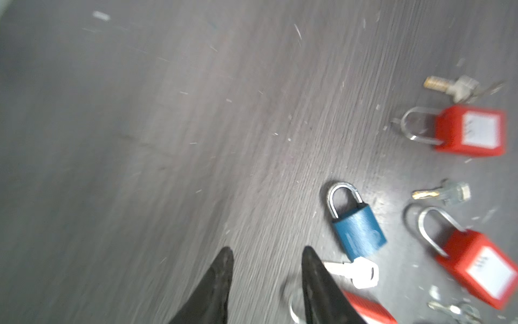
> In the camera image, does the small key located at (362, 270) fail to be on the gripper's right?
no
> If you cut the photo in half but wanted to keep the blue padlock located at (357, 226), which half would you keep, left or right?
right
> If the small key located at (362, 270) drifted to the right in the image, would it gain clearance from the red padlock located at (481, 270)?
no
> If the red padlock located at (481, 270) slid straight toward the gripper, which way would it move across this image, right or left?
left
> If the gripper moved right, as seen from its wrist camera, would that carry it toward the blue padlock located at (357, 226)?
yes
